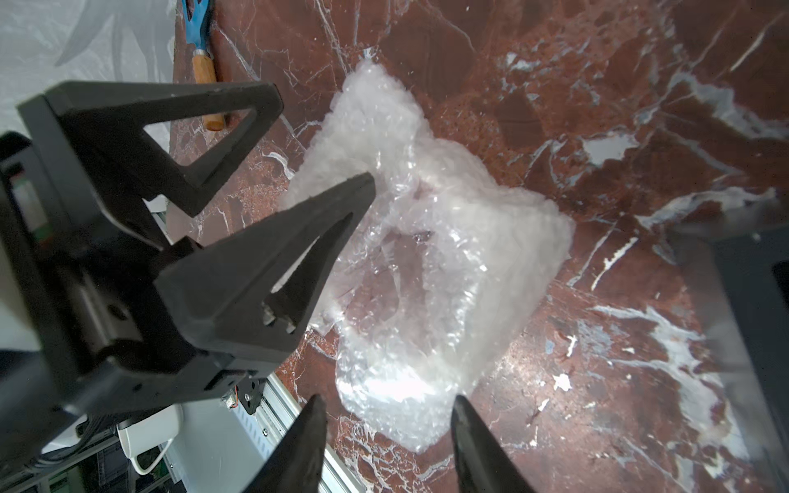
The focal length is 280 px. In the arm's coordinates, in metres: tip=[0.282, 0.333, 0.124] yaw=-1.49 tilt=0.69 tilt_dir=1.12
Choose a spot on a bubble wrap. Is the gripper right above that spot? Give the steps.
Bubble wrap: at (431, 260)
Where the gripper would land: (416, 377)
Offset right in the picture ≈ 0.003 m
Offset up in the picture ≈ 0.044 m
Picture right, in the arm's axes = (cos(yaw), sin(yaw)) = (cos(-1.49), sin(-1.49)) = (0.081, -0.997)
Picture up, in the arm's axes = (-sin(yaw), cos(yaw)) = (0.997, 0.081)
Move = offset right · picture right + offset up · picture up = 0.003 · (0.081, -0.997) + 0.044 · (0.997, 0.081) = (0.044, 0.001) m
Goal = tip + move = (0.282, 0.333) + (0.044, 0.001) = (0.326, 0.334) m
Distance to move = √(0.044² + 0.001²) = 0.044 m
Lined up (within 0.02 m)? 0.044 ≥ 0.02, so no
